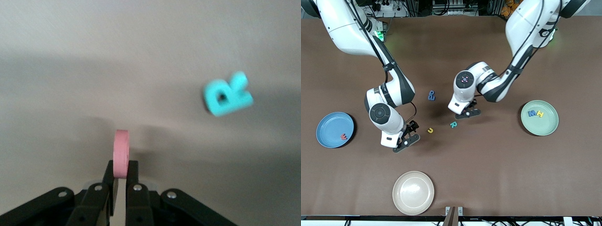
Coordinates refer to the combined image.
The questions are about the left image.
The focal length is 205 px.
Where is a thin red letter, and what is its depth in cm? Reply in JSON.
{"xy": [121, 153], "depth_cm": 13.5}
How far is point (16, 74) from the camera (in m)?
0.17
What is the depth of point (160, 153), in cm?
17.9
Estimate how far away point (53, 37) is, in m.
0.17
